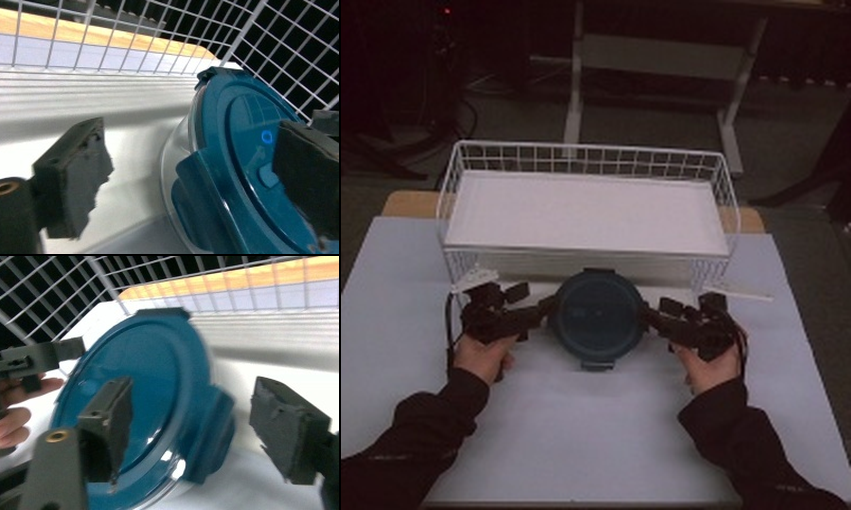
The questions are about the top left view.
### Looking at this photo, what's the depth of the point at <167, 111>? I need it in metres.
0.255 metres

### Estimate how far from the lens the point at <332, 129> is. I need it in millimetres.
197 millimetres

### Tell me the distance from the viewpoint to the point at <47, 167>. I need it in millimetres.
63 millimetres

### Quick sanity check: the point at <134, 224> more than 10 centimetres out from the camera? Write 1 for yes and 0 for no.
1

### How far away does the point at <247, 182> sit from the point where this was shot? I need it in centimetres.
12.1 centimetres

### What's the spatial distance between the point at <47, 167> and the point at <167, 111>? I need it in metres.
0.196 metres

